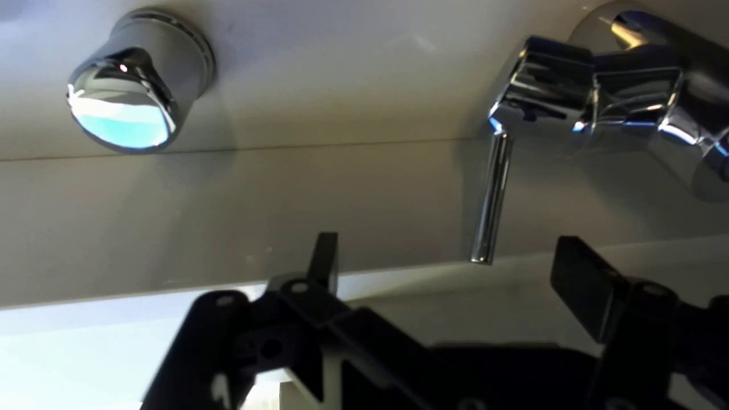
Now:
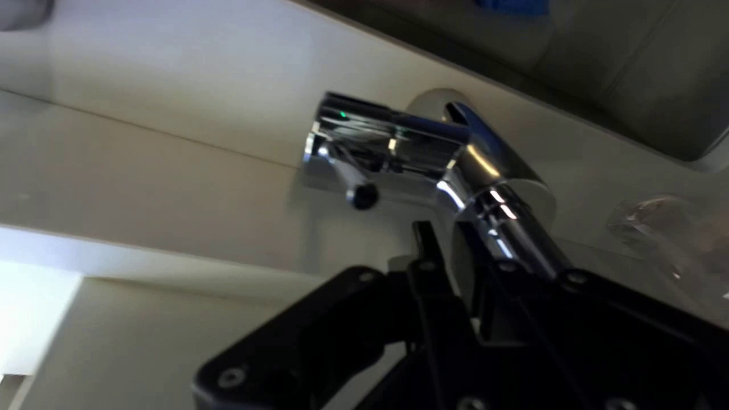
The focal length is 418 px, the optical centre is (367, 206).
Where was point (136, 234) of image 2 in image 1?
[365, 258]
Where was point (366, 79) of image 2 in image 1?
[521, 23]
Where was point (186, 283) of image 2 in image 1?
[417, 289]
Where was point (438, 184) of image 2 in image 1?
[660, 127]
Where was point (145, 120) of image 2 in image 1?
[313, 139]
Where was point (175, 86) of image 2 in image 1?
[333, 99]
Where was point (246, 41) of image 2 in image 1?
[392, 30]
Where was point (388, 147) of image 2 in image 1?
[589, 101]
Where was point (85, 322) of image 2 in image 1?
hidden
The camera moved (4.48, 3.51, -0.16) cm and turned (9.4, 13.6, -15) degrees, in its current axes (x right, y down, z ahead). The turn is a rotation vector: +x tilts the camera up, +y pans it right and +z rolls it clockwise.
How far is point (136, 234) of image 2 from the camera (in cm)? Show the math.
Match in image 1: (365, 258)
Lens distortion: small
Corrected for the turn = (365, 258) rotated by (-9.4, -13.6, 15) degrees = (239, 316)
Disparity in x = 239 - 136 = 103 px
Pixels from centre = 239 - 367 = -128 px
Depth = (focal length × move right - pixels from centre × move ahead) / disparity = (418 × 4.48 - (-128) × (-0.16)) / 103 = (1872.64 - 20.48) / 103 = 1852.16 / 103 = 18.0 cm
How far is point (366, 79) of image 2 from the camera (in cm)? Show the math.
Match in image 1: (521, 23)
Lens distortion: small
Corrected for the turn = (521, 23) rotated by (-9.4, -13.6, 15) degrees = (440, 136)
Disparity in x = 440 - 366 = 74 px
Pixels from centre = 440 - 367 = 73 px
Depth = (focal length × move right - pixels from centre × move ahead) / disparity = (418 × 4.48 - 73 × (-0.16)) / 74 = (1872.64 - (-11.68)) / 74 = 1884.32 / 74 = 25.5 cm
